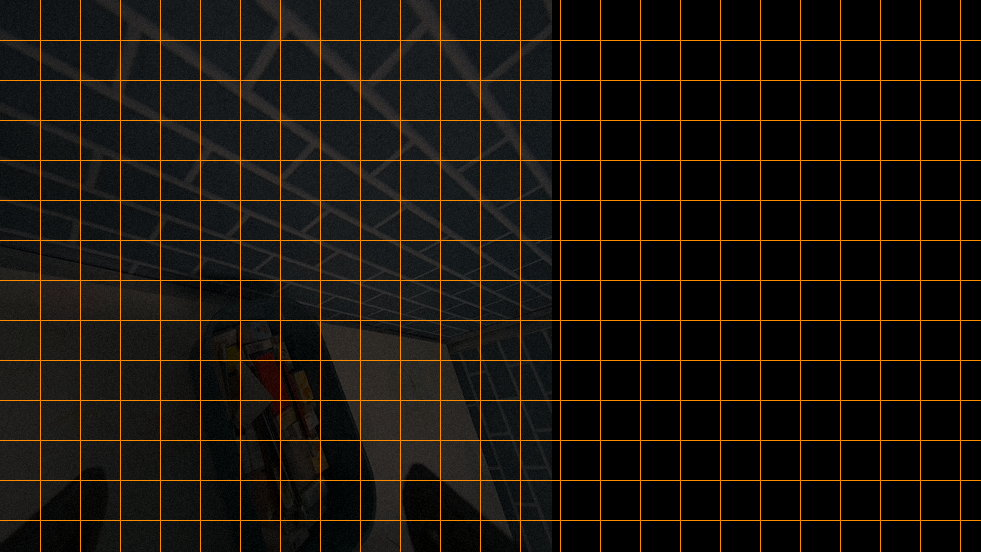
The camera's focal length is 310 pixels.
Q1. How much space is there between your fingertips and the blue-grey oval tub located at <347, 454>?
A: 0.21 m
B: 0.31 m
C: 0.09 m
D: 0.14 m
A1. B

